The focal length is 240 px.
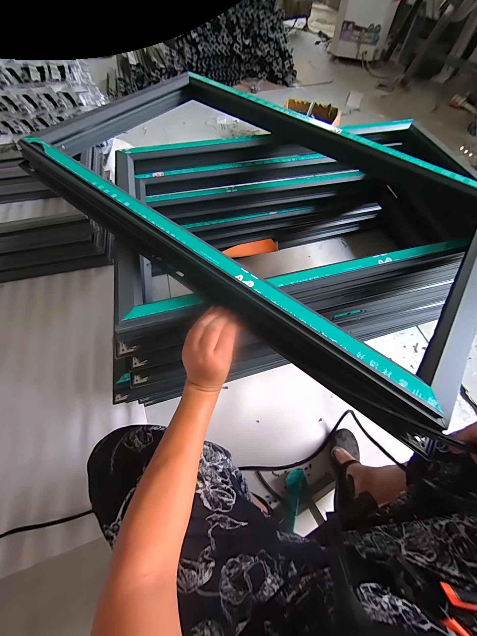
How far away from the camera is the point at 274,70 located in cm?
189.4

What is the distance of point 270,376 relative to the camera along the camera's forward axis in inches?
33.40

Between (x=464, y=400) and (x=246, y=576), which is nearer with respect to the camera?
(x=246, y=576)

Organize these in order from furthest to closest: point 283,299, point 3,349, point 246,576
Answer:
point 3,349 → point 246,576 → point 283,299

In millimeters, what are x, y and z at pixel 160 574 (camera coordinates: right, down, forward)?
(-78, 261, 270)

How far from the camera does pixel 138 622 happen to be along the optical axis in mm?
238

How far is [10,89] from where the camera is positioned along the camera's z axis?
1101 millimetres

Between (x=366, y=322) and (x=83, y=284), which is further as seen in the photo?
(x=83, y=284)

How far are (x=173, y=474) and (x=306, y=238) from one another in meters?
1.12

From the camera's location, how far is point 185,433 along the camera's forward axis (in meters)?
0.35

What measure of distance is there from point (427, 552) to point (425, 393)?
0.28 meters

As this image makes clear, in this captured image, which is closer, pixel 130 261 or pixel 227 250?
pixel 130 261

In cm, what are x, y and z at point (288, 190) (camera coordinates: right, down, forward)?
(18.2, -45.5, 80.0)

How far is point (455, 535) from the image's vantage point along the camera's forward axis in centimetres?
35.3

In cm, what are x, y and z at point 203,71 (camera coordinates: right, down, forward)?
(-27.2, -201.1, 181.7)

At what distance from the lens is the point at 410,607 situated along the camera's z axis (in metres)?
0.32

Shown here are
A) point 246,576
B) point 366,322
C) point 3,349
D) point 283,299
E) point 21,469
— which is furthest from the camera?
point 3,349

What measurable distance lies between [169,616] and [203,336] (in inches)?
10.84

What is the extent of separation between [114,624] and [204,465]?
23.5 centimetres

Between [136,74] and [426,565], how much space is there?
2.78 meters

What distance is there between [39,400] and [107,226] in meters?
0.74

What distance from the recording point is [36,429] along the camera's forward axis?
33.57 inches

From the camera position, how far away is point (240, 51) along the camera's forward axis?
1.75 metres
